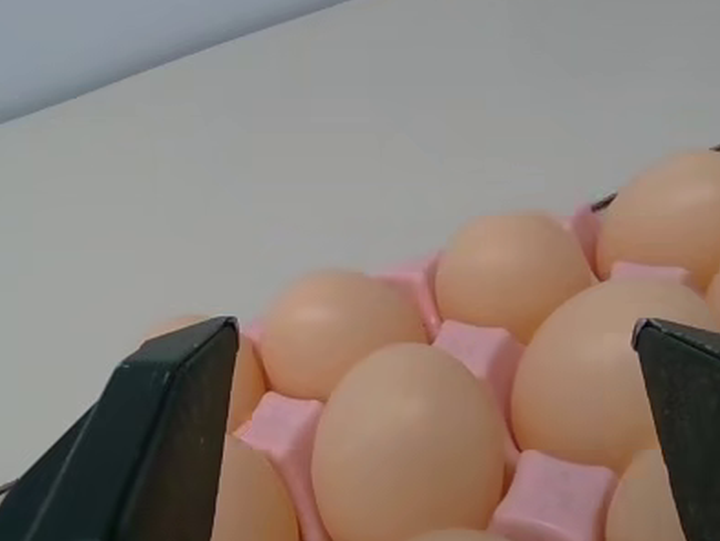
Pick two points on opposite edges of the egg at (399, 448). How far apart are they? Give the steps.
Real size ≈ 3.9 cm
Edges: (313, 476), (500, 416)
Size in the image = √((500 − 313)² + (476 − 416)²) = 196 px
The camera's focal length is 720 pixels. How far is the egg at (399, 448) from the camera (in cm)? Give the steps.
Distance from the camera = focal length × real size / size in the image = 720 × 3.9 / 196 = 14.3 cm
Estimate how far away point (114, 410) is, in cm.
7.1
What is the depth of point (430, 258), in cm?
19.1
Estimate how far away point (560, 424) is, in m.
0.14
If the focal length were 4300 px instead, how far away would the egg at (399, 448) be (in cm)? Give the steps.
Distance from the camera = focal length × real size / size in the image = 4300 × 3.9 / 196 = 85.6 cm
